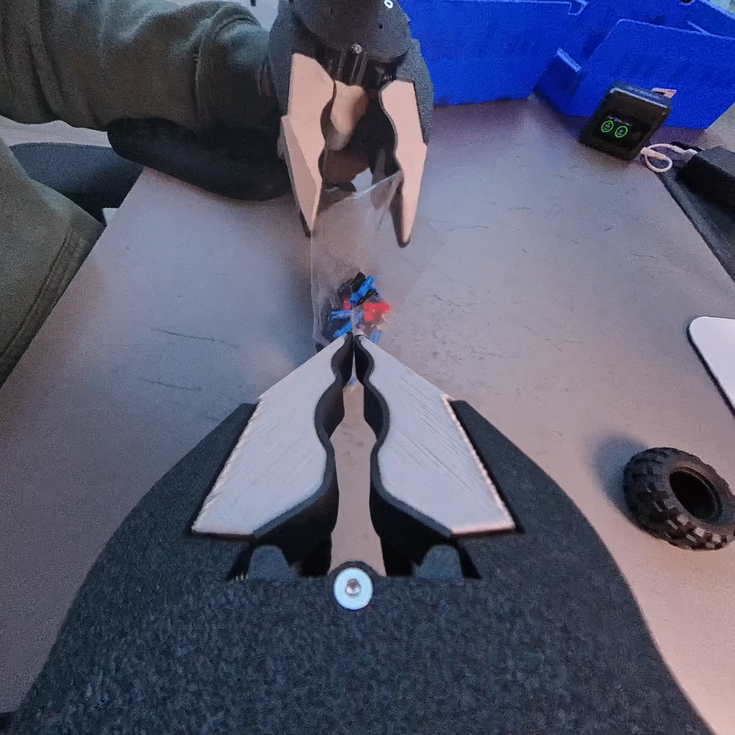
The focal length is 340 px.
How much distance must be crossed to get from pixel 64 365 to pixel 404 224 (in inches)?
8.63

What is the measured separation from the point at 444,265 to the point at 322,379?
22.8 cm

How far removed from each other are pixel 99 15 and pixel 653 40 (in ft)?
1.97

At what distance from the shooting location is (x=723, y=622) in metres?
0.18

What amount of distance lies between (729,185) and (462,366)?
46.3 cm

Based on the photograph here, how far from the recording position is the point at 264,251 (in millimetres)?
270

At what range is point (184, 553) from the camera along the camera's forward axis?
0.192 ft

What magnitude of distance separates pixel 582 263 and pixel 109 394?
396mm

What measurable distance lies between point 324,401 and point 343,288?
11.3 centimetres

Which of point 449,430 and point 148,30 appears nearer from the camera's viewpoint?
point 449,430

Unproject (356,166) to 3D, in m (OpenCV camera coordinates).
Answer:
(-0.009, -0.158, 0.266)

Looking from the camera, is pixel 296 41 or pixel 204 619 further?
pixel 296 41

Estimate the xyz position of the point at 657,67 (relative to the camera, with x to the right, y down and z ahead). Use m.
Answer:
(0.382, -0.395, 0.464)

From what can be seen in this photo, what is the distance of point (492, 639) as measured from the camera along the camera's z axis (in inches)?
1.83

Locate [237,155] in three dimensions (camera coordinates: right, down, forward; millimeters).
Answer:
(-115, -186, 296)

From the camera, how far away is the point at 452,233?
32.2cm

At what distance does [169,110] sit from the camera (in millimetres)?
289

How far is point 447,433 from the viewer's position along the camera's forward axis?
87 millimetres

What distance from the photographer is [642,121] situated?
422 millimetres

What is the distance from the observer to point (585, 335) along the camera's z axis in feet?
0.92

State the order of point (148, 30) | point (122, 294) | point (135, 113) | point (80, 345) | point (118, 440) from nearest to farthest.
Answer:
1. point (118, 440)
2. point (80, 345)
3. point (122, 294)
4. point (148, 30)
5. point (135, 113)

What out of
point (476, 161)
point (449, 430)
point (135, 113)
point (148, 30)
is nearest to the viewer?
point (449, 430)

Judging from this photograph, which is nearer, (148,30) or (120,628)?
(120,628)
